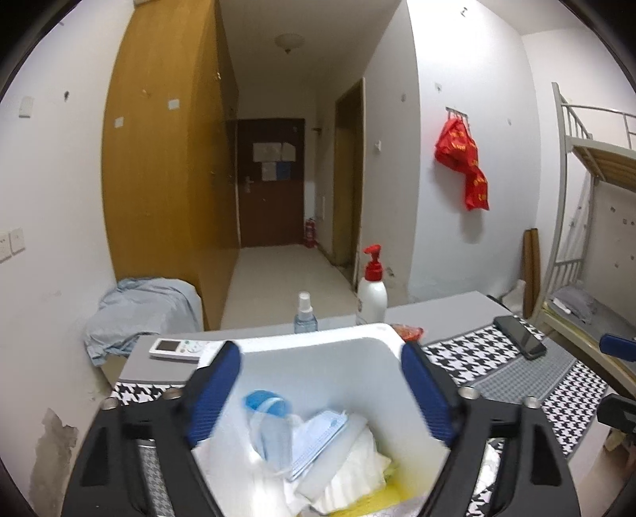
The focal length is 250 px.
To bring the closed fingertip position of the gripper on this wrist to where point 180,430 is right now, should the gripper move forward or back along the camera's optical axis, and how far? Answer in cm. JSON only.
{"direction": "back", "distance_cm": 7.7}

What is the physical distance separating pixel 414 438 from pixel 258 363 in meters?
0.14

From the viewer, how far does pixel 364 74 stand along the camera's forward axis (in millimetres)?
1600

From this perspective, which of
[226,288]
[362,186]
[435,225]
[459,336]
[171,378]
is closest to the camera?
[171,378]

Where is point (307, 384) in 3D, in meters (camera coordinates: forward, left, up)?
(0.213, 0.011, -0.100)

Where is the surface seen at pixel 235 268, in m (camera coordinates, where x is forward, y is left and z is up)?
(2.944, 1.049, 0.110)

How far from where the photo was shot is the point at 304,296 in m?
0.37

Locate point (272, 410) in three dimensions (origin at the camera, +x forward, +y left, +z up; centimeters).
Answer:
(15.3, 3.4, -9.4)

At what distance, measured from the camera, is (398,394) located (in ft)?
0.57

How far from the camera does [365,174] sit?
1954mm

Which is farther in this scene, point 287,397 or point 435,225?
point 435,225

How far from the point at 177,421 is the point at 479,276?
2.07m

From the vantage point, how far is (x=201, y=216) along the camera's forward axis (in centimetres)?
139.7

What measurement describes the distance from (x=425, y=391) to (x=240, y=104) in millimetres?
4091

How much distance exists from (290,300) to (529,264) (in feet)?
7.66

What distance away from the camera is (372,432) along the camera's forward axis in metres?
0.22

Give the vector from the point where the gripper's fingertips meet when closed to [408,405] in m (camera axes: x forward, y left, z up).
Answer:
(0.030, -0.069, -0.064)

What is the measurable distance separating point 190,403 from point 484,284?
2.17m

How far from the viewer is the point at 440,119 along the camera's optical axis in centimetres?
113.2

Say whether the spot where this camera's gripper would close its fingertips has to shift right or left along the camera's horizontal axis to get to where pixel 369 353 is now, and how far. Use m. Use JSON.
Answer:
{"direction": "right", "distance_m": 0.046}

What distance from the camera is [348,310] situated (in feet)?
6.78

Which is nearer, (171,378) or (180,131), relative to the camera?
(171,378)

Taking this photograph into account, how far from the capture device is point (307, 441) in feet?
0.62

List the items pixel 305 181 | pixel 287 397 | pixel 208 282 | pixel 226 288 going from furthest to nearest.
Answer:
pixel 305 181 > pixel 226 288 > pixel 208 282 > pixel 287 397

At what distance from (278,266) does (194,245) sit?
1.80 metres

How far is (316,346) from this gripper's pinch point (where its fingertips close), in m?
0.08
